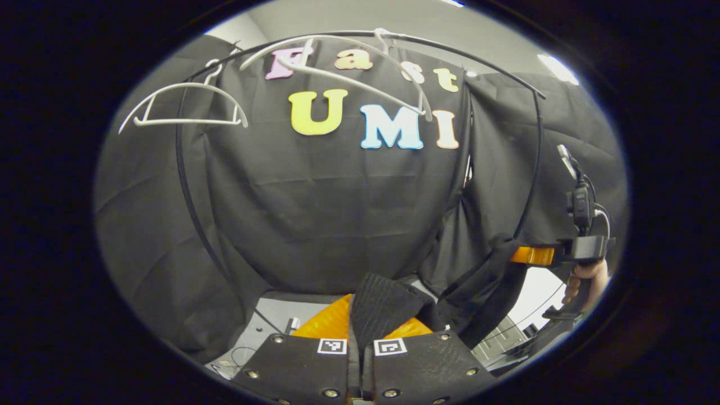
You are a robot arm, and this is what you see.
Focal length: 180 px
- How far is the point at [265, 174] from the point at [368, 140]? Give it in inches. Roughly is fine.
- Somewhere around 23 inches.
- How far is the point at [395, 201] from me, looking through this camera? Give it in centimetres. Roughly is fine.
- That's 102 centimetres.
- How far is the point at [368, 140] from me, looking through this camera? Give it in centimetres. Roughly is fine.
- 93 centimetres from the camera.
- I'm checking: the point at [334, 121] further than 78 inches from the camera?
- no
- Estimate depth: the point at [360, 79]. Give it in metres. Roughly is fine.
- Looks like 0.83 metres.
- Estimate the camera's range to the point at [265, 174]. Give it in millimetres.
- About 854 millimetres.
